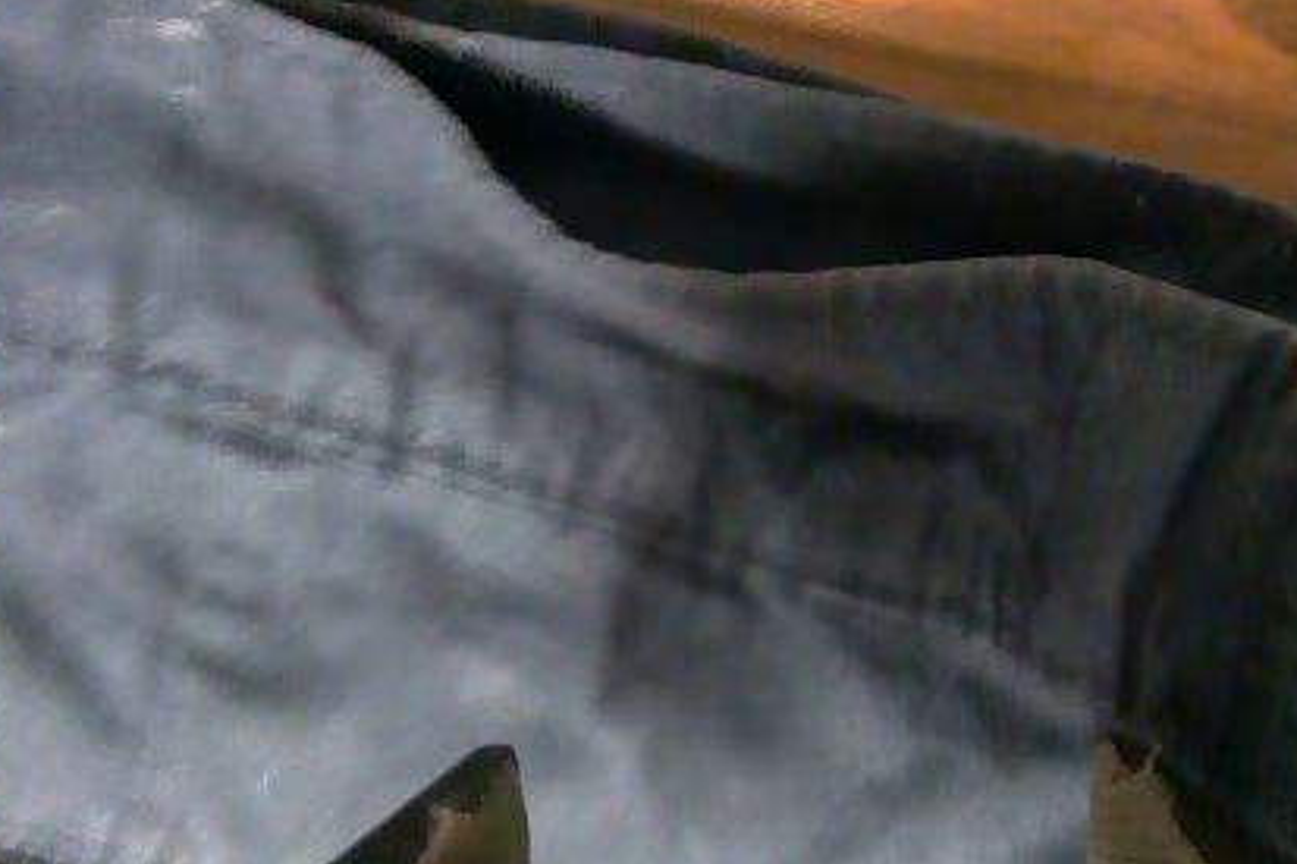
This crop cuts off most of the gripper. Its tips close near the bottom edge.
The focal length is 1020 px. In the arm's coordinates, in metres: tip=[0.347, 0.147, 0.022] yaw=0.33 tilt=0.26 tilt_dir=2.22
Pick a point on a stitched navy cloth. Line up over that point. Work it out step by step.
Stitched navy cloth: pixel (434, 457)
Spot straight below the gripper: (813, 741)
Offset right in the picture ≈ -0.043 m
Offset up in the picture ≈ 0.029 m
Picture right, in the arm's axes = (cos(yaw), sin(yaw)) = (cos(0.33), sin(0.33)) = (0.946, 0.324)
Picture up, in the arm's axes = (-sin(yaw), cos(yaw)) = (-0.324, 0.946)
Move = offset right × picture right + offset up × picture up = -0.043 × (0.946, 0.324) + 0.029 × (-0.324, 0.946) = (-0.050, 0.014) m
Target = tip + move = (0.347, 0.147) + (-0.050, 0.014) = (0.297, 0.161) m
Distance to move = √((-0.050)² + 0.014²) = 0.052 m
Already lined up (within 0.02 m)? 0.052 ≥ 0.02, so no
